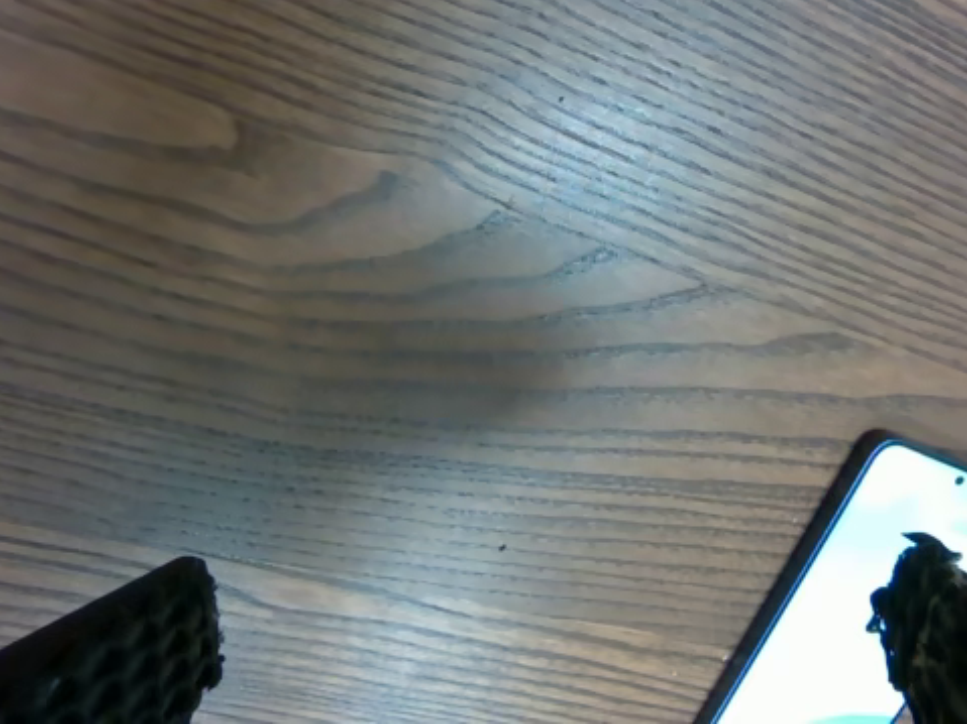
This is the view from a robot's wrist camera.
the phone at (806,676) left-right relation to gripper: right
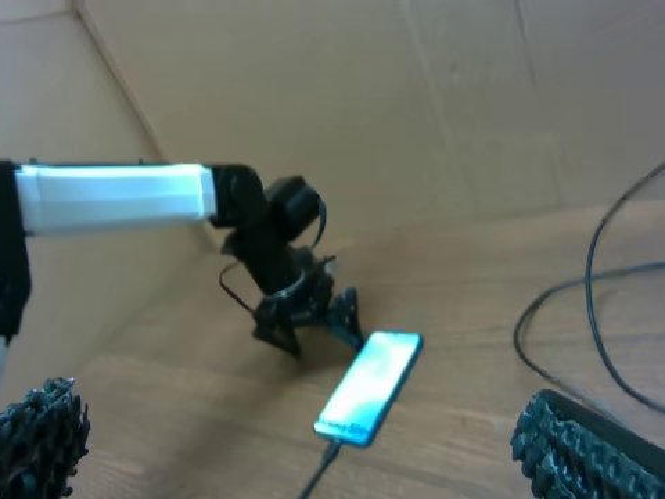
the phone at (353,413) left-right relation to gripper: right
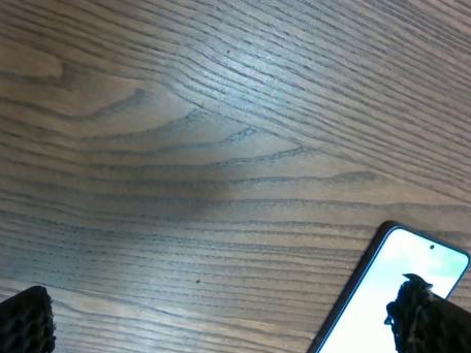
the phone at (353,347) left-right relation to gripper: right
